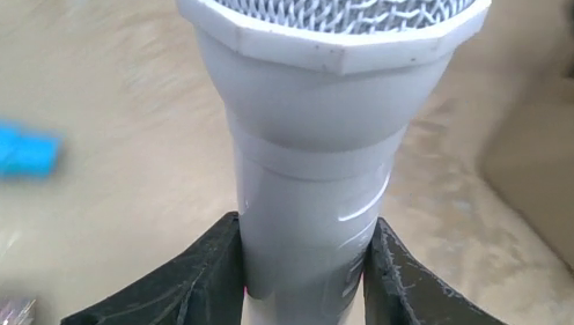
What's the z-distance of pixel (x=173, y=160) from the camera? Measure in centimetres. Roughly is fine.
35

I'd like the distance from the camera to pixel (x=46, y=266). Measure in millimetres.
313

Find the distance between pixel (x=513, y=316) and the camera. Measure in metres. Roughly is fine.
0.42

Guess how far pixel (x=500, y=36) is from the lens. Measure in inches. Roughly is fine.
19

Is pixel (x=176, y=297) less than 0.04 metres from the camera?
no

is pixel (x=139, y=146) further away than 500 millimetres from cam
no

